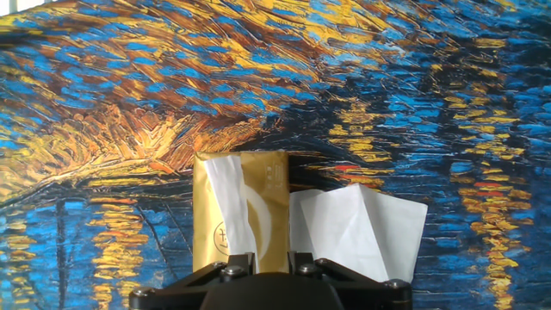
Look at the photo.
what is distance of the point at (x=9, y=174) to the camera
Approx. 408 millimetres
Say how far the point at (x=469, y=290) is from the point at (x=328, y=189).
Approx. 173 millimetres
Find the pack. Give the pixel, then the depth in millimeters.
(x=269, y=189), 348 millimetres
